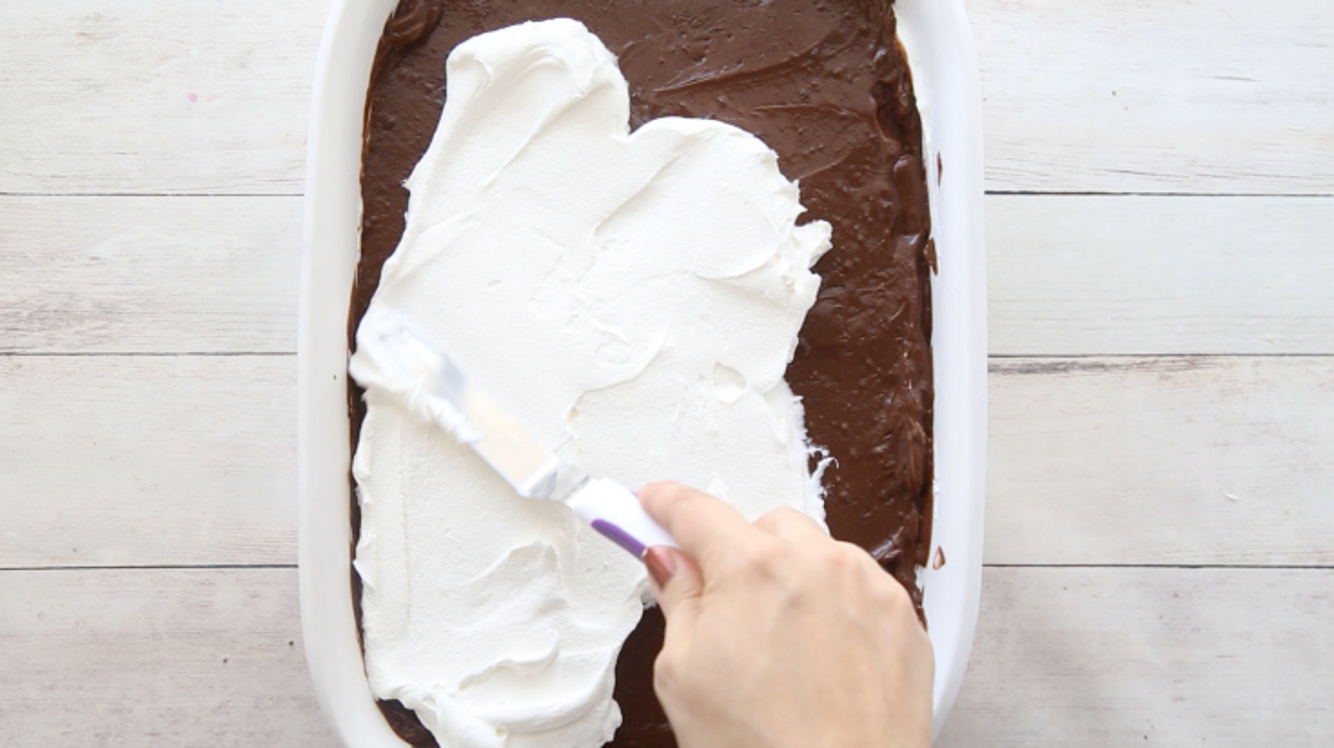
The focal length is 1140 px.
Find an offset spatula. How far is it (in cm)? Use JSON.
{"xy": [490, 431], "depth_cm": 42.0}
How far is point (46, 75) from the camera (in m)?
0.522
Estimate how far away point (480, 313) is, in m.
0.432
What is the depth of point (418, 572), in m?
0.431
